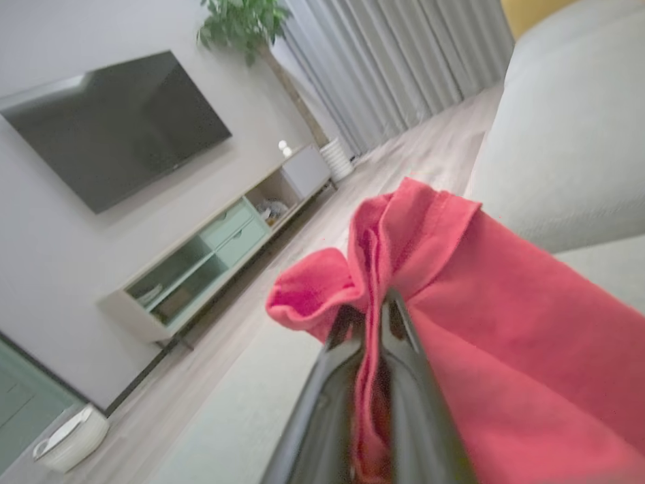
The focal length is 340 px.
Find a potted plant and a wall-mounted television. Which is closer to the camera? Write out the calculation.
Potted plant: at (242, 21), depth: about 273.9 cm
Wall-mounted television: at (112, 123), depth: about 199.1 cm
Compare the depths: 199.1 < 273.9
Answer: wall-mounted television
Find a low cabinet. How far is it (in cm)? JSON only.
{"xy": [218, 253], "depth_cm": 211.4}
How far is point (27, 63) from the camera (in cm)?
177.3
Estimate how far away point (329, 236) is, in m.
2.149
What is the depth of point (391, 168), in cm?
270.0
